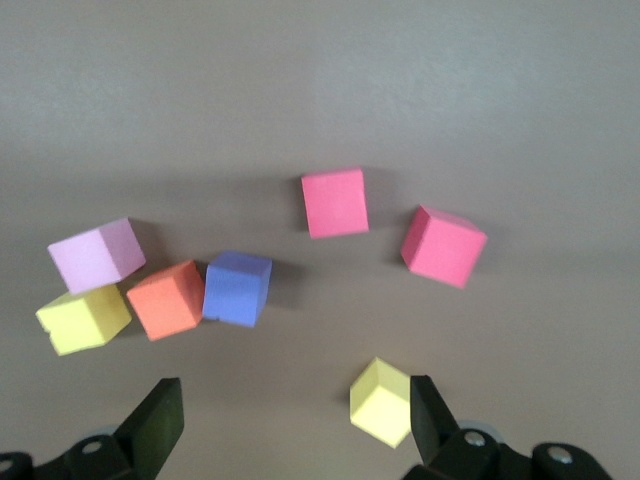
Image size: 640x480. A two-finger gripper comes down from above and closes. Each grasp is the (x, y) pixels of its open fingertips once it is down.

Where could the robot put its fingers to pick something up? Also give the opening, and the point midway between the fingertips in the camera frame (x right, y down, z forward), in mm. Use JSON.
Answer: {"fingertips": [[404, 267], [471, 213]], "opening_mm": 90, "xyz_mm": [122, 0, 412]}

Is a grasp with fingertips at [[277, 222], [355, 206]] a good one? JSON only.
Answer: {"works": false, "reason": "finger_hits_object"}

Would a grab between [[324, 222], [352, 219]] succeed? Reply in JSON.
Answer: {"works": false, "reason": "too_narrow"}

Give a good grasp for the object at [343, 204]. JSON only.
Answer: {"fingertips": [[298, 204], [374, 195]]}

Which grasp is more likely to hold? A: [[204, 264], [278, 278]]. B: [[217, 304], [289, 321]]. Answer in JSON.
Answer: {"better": "A", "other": "finger_hits_object"}

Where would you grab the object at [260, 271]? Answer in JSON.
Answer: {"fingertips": [[221, 247], [271, 306]]}

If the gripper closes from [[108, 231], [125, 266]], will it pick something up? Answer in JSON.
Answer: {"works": false, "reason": "too_narrow"}

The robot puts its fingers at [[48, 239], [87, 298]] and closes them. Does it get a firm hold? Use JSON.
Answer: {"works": false, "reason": "slips"}

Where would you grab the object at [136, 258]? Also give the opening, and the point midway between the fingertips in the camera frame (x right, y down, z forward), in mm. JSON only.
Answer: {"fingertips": [[85, 222], [117, 285]], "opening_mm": 79, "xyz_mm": [-253, 15, 441]}

